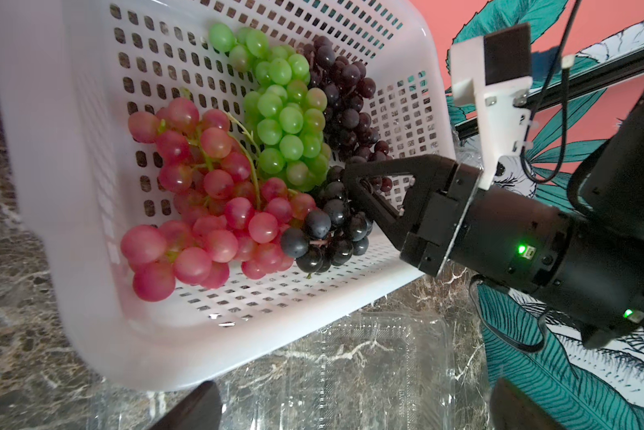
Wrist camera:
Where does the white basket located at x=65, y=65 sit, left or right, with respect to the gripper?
left
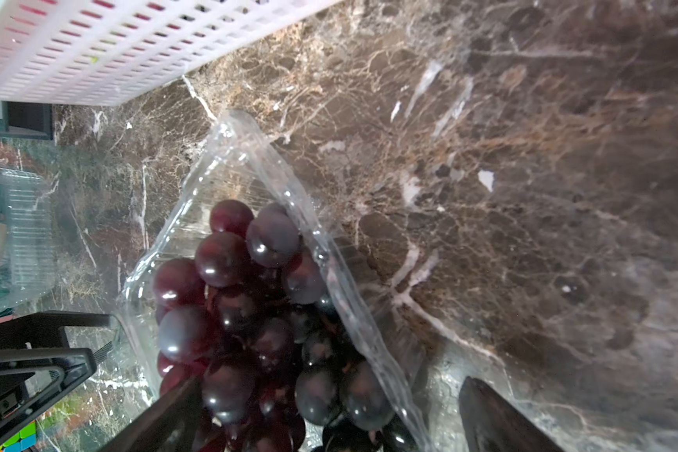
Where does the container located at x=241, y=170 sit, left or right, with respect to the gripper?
left
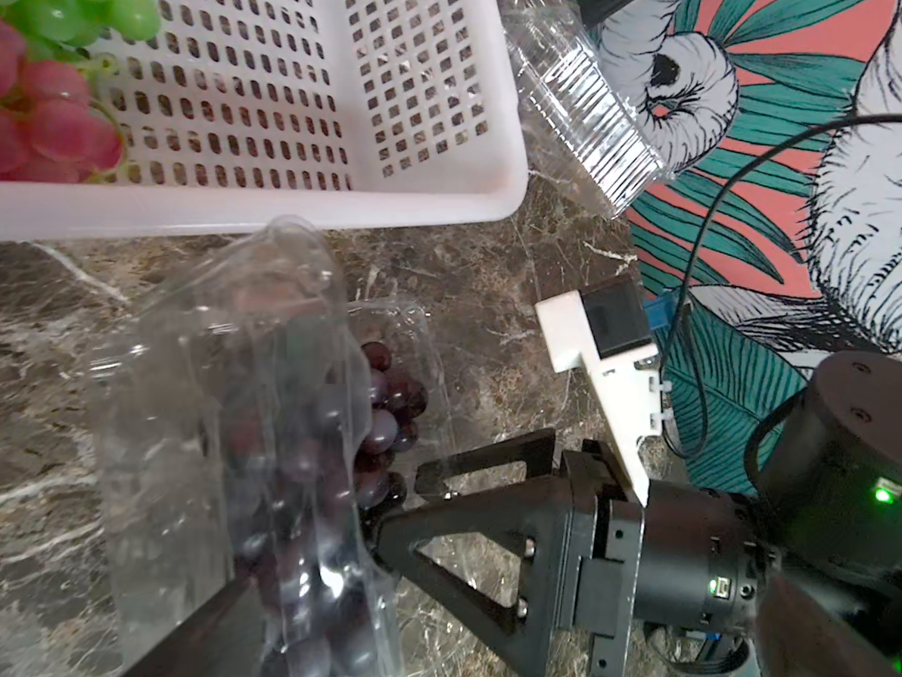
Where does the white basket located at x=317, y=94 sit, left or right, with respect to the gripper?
left
